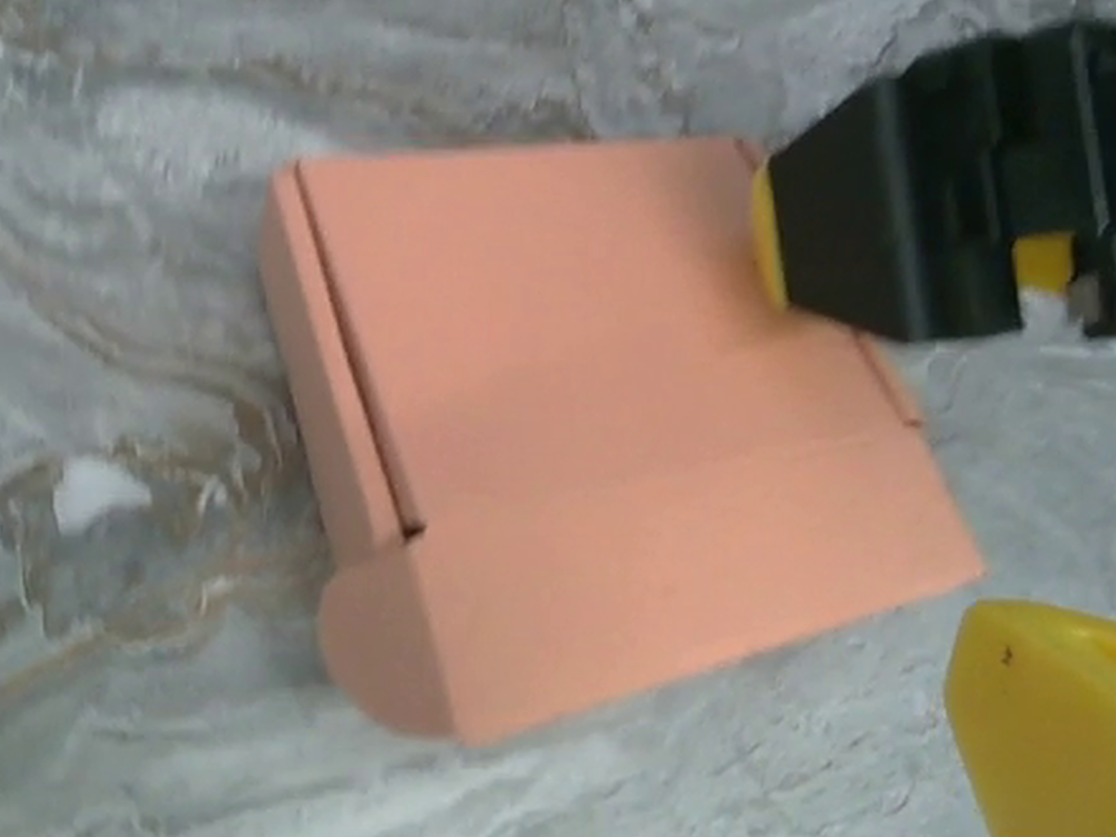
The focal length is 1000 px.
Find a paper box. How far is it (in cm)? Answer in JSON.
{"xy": [607, 434], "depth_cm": 22.4}
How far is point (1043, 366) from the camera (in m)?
0.346
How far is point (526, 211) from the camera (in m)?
0.257
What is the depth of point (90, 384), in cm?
24.9
